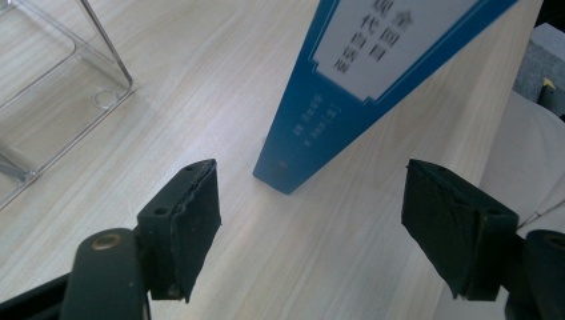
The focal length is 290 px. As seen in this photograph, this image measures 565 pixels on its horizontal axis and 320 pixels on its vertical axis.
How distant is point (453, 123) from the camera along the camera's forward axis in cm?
23.2

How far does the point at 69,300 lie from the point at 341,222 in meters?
0.160

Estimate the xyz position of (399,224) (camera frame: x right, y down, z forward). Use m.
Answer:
(0.079, 0.044, 0.196)

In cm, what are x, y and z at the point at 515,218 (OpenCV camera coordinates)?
(5.3, 1.3, 6.5)

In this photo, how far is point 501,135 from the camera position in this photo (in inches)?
12.16

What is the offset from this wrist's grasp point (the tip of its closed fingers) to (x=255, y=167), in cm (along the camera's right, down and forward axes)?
(-2.6, -0.3, 6.2)

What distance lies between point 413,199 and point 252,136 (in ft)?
0.400

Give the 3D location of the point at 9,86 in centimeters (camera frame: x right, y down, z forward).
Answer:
(-16.8, -4.6, 17.7)

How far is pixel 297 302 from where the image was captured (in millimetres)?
169

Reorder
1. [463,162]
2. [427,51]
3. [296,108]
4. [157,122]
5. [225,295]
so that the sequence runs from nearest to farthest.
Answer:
[427,51] < [296,108] < [225,295] < [157,122] < [463,162]

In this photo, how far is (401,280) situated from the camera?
184 millimetres

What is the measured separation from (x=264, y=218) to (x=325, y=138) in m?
0.094

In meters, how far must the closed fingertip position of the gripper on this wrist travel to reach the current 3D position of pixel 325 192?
0.084

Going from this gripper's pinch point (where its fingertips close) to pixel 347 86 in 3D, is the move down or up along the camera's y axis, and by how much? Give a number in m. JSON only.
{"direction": "up", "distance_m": 0.027}

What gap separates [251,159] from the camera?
0.191 m

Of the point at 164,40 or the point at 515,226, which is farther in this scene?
the point at 164,40

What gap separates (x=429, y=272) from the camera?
0.622 ft

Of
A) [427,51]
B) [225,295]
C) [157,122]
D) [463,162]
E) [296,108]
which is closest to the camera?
[427,51]

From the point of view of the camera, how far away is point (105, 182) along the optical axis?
0.170m

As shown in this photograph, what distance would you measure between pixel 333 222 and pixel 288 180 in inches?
1.97

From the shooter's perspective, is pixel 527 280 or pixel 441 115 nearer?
pixel 527 280

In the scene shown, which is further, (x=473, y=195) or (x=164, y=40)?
(x=164, y=40)

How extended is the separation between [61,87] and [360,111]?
194mm

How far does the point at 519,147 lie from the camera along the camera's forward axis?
1.005 ft

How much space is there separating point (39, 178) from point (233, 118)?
0.387 feet

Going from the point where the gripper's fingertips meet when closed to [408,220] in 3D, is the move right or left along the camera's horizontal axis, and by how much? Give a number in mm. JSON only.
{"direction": "right", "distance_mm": 35}

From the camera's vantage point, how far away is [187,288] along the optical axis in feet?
0.242
